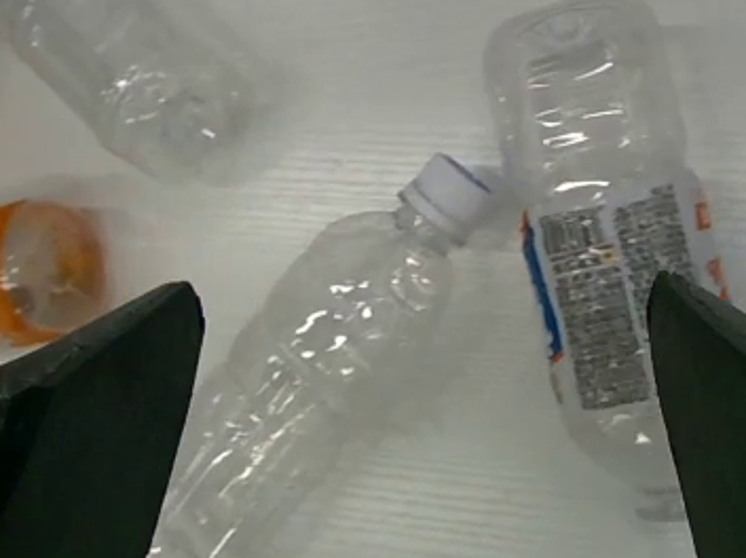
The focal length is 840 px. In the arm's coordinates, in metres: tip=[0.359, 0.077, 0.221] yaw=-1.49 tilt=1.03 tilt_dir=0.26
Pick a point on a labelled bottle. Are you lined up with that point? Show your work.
Labelled bottle: at (607, 244)
Where the gripper would land if it went straight down: (553, 297)
Offset right in the image: about 0.019 m
Offset up in the image: about 0.016 m
Image right, in the arm's axes = (cos(yaw), sin(yaw)) = (cos(-1.49), sin(-1.49)) = (0.081, -0.997)
Image up, in the arm's axes = (-sin(yaw), cos(yaw)) = (0.997, 0.081)
Move = offset right * image right + offset up * image up = 0.019 * (0.081, -0.997) + 0.016 * (0.997, 0.081) = (0.017, -0.018) m
Target = tip + move = (0.359, 0.077) + (0.017, -0.018) = (0.376, 0.059) m
Length of the move = sqrt(0.017^2 + (-0.018)^2) = 0.025 m
Lined up (within 0.02 m)? 0.025 >= 0.02, so no
